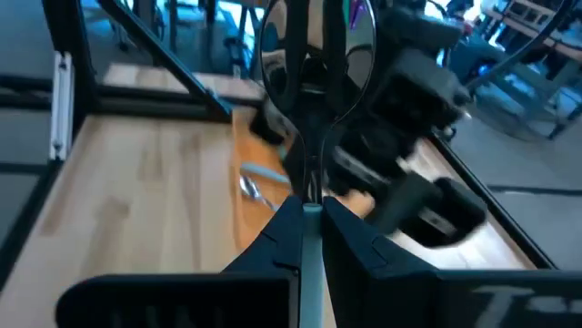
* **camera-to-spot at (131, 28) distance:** 45.9cm
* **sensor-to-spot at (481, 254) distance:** 48.5cm
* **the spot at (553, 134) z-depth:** 315.4cm
